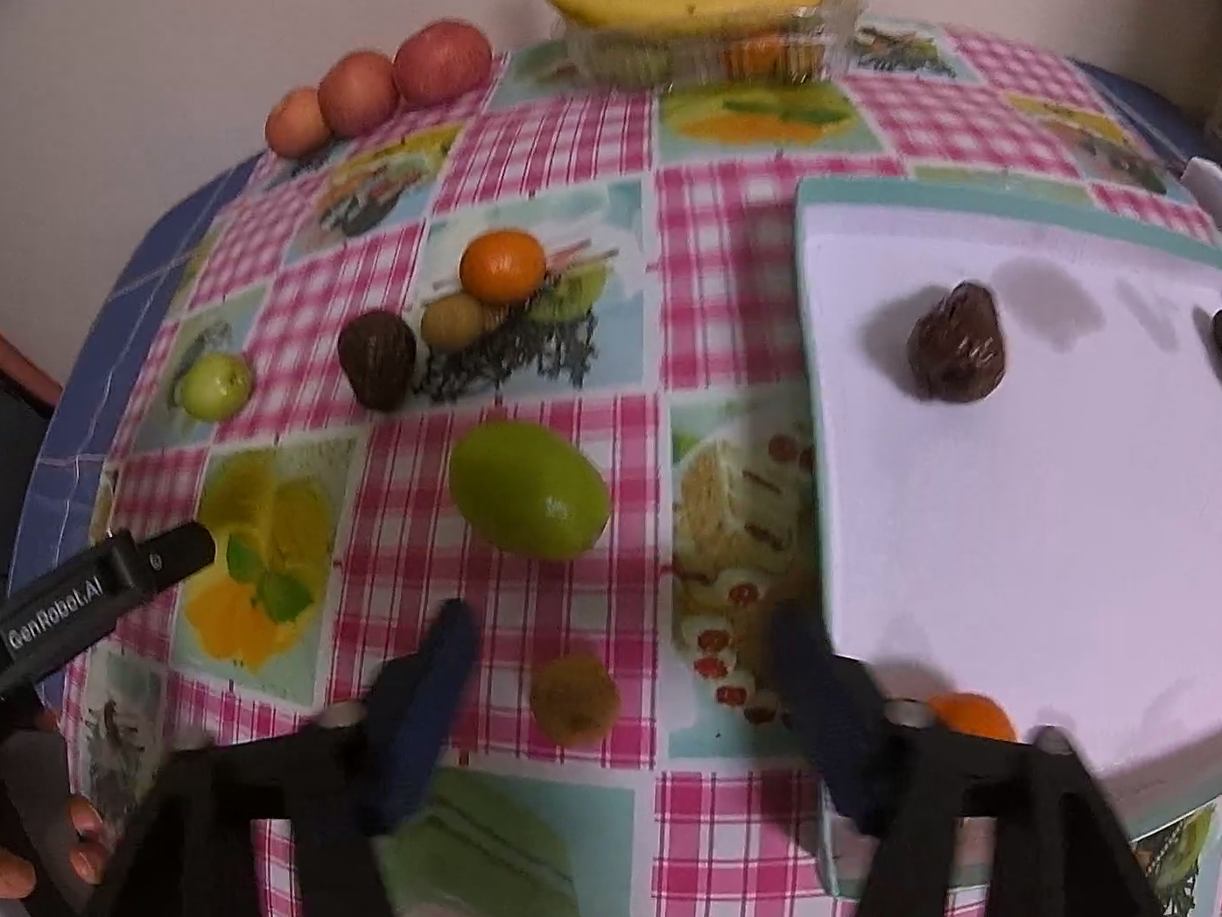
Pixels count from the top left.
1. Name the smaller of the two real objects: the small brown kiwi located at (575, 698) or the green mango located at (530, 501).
small brown kiwi
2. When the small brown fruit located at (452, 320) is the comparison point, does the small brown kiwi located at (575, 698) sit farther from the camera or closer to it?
closer
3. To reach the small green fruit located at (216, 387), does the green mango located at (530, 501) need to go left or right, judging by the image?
left
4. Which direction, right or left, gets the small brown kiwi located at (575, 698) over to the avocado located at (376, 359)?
left
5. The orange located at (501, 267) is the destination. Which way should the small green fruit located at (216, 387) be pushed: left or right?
right
